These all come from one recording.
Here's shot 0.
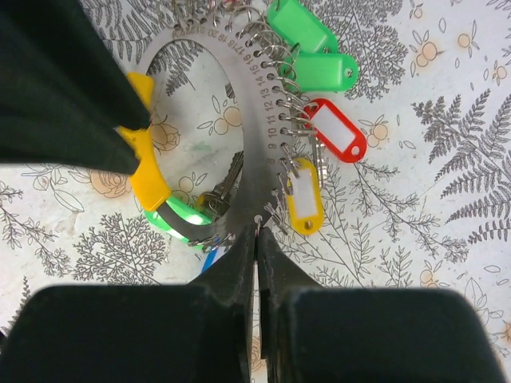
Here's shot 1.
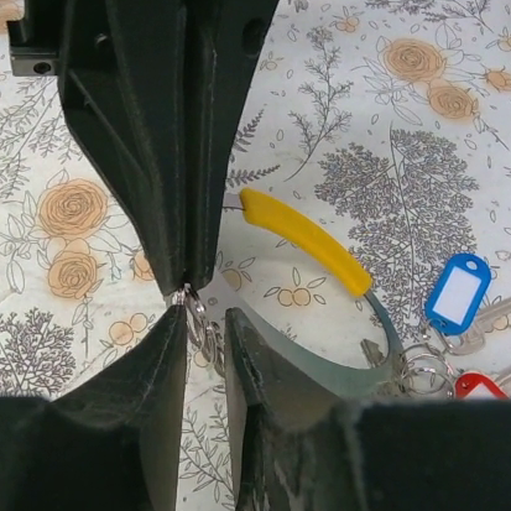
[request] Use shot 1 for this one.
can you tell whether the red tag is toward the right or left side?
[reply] right
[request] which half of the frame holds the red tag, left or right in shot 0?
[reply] right
